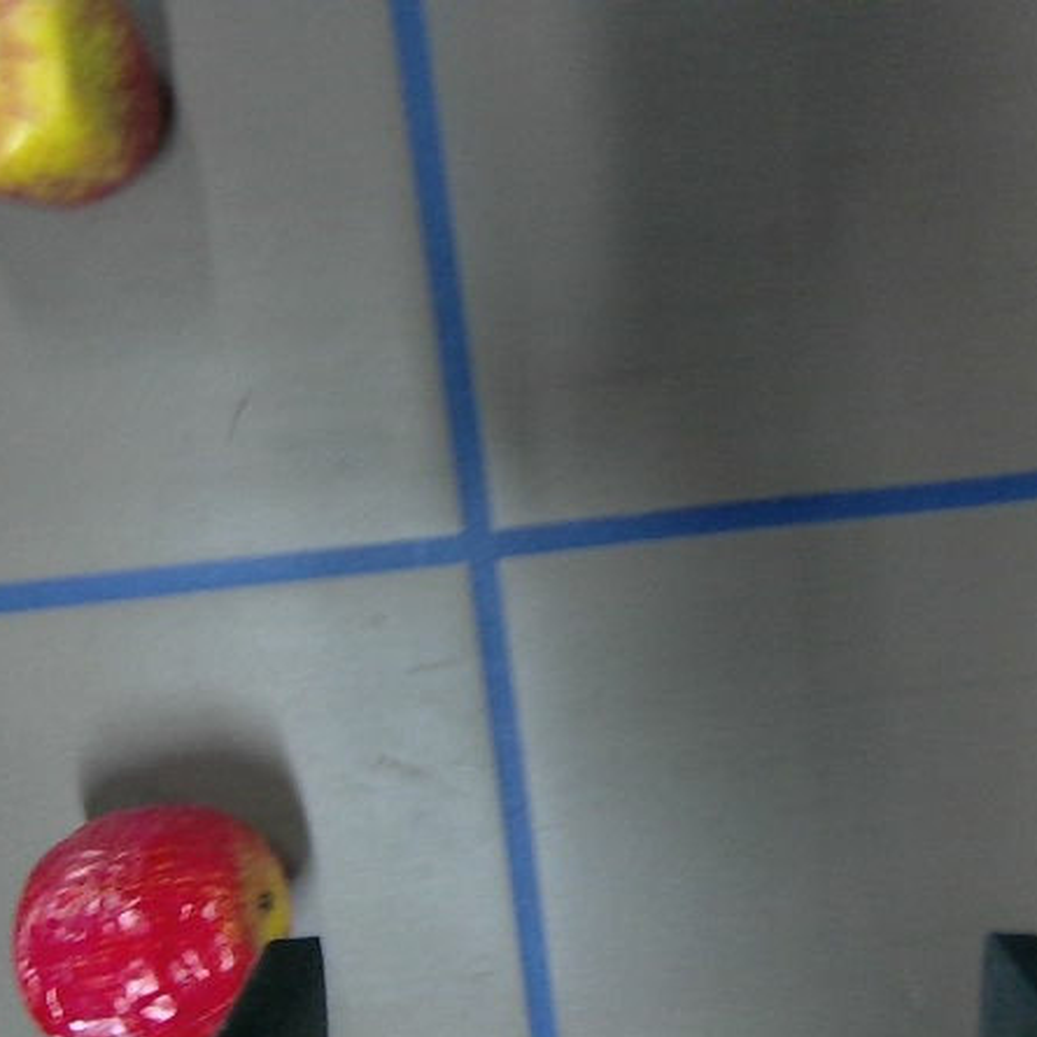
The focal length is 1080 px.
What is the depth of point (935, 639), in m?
0.375
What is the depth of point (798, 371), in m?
0.350
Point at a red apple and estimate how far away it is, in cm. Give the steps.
Location: (145, 919)
Endpoints: (15, 936), (276, 936)
Size in the image = 276 - 15 = 261 px
Actual size ≈ 7.7 cm
Distance from the camera = focal length · actual size / size in the image = 1080 · 7.7 / 261 = 31.9 cm
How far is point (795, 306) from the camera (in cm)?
34.5
